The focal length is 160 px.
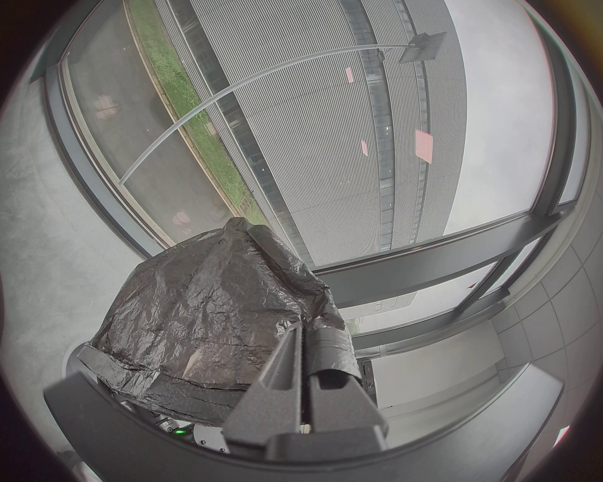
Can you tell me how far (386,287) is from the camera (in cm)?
56.8

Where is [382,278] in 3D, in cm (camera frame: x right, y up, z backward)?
(31.8, -14.5, -58.3)

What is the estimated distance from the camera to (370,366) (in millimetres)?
1567

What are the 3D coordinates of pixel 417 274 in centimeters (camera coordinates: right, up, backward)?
(49.8, -14.0, -59.4)

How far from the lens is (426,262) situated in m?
0.60

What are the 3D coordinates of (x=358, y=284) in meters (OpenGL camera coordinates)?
(0.218, -0.162, -0.585)

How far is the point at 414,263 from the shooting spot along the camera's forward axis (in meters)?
0.59

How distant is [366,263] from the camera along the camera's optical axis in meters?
0.62

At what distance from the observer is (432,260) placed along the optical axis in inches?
23.67

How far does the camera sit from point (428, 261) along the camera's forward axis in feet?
1.97

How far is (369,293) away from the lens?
56.0cm

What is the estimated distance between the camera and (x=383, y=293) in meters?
0.56
